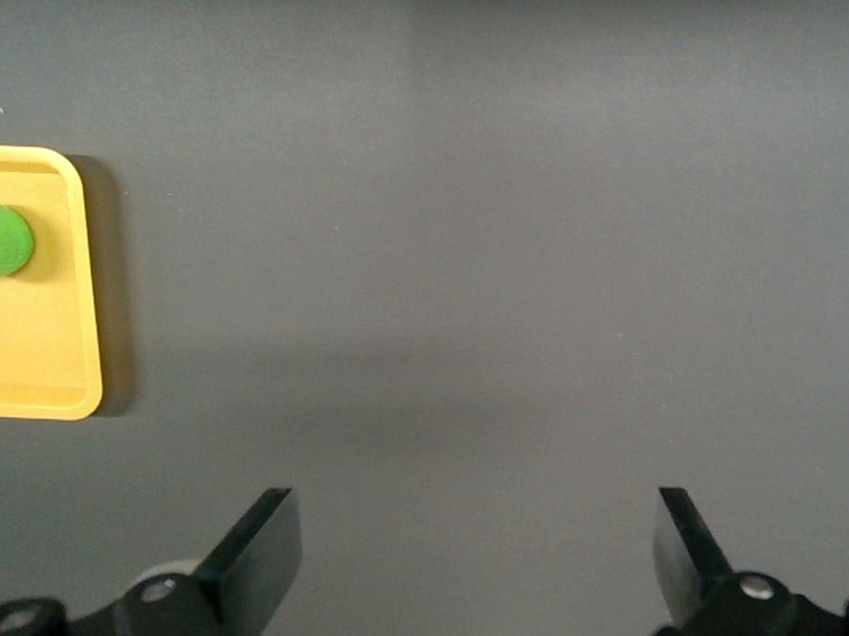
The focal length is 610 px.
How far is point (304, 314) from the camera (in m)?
0.60
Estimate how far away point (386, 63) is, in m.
0.55
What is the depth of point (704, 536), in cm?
12.4
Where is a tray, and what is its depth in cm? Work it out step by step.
Location: (50, 363)
Endpoints: (50, 150), (50, 418)
Span in the image = 418 − 150 = 268 px
Actual span ≈ 26.0 cm
Depth = focal length × actual span ÷ span in the image = 610 × 26.0 ÷ 268 = 59.2 cm
